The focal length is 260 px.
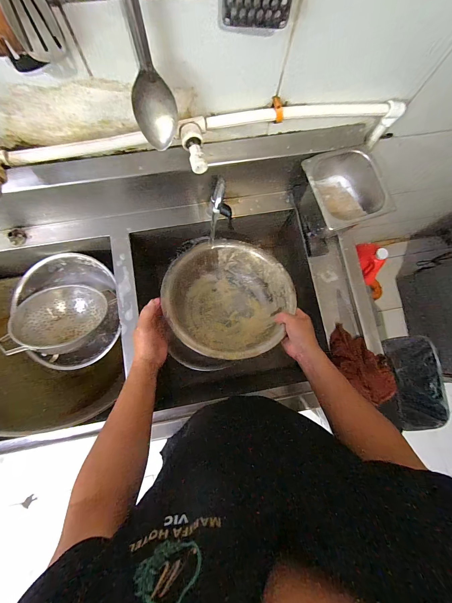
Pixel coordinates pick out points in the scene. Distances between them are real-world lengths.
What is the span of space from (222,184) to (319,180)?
283mm

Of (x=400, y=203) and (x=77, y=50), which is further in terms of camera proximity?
(x=400, y=203)

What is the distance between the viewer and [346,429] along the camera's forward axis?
0.469 metres

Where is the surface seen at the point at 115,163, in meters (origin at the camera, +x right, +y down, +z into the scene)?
(-0.236, -0.295, 0.556)

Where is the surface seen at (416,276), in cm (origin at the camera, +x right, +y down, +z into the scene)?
(102.3, -13.3, 140.0)

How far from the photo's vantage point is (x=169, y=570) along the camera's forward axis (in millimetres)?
197

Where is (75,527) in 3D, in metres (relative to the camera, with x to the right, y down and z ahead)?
(-0.190, 0.285, 0.329)

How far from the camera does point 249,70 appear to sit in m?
0.430

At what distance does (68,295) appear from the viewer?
801mm

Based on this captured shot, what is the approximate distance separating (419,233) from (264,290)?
140.1 centimetres

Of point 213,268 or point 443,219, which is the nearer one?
point 213,268

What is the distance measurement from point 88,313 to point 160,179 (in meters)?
0.464

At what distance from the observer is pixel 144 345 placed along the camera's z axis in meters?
0.509

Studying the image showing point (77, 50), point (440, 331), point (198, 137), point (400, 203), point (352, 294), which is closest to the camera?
point (77, 50)

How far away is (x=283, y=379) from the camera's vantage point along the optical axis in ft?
2.402

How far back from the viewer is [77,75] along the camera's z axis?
388 mm

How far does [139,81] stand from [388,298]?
1632 mm

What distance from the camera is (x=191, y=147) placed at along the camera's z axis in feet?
1.548

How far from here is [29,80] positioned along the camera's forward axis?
387 millimetres

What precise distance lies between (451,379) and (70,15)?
1795mm

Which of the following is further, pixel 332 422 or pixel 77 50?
pixel 332 422

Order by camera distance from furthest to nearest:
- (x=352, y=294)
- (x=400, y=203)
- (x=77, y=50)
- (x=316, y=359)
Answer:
(x=400, y=203) → (x=352, y=294) → (x=316, y=359) → (x=77, y=50)

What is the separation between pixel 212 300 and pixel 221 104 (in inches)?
16.92
